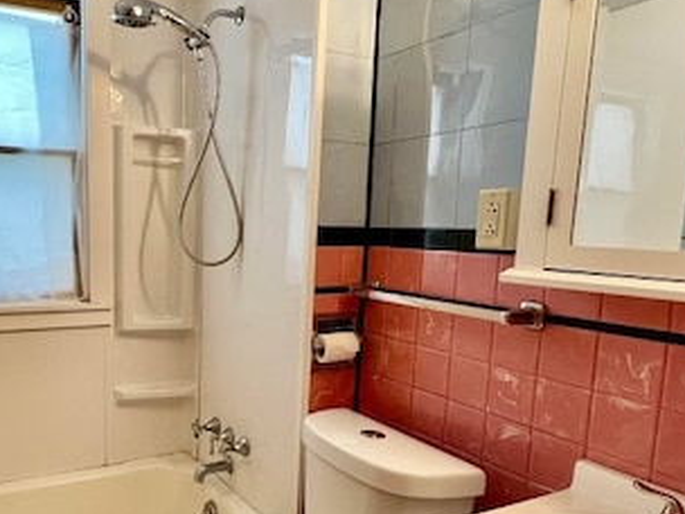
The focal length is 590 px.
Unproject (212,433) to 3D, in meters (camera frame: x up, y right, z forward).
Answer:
(-0.59, -0.44, 1.88)

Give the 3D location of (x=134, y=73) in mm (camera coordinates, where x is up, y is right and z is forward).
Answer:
(602, -697, 1909)

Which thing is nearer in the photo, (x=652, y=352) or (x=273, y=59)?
(x=652, y=352)

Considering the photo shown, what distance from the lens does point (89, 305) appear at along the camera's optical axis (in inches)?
72.7

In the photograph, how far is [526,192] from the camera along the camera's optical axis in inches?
48.4

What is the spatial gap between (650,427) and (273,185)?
3.31 ft

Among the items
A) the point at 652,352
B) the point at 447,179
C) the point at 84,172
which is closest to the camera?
the point at 652,352

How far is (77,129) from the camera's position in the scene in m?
1.81

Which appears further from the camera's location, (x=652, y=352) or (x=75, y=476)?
(x=75, y=476)

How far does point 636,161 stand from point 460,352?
1.69 feet

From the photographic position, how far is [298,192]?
157cm

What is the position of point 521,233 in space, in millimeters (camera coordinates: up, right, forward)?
(36, 317, 1232)

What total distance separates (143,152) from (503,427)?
4.49ft

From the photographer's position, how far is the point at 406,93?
1.58 meters

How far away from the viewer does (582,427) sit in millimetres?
1229

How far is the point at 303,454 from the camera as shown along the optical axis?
1.54m

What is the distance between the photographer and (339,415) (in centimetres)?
153

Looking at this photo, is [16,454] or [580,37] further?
[16,454]

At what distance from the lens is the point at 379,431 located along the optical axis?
144 centimetres

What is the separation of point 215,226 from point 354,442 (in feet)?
2.99

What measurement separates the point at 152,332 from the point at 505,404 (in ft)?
3.97

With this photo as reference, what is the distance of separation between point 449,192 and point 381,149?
0.25 metres

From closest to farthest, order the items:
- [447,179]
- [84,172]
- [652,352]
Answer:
1. [652,352]
2. [447,179]
3. [84,172]
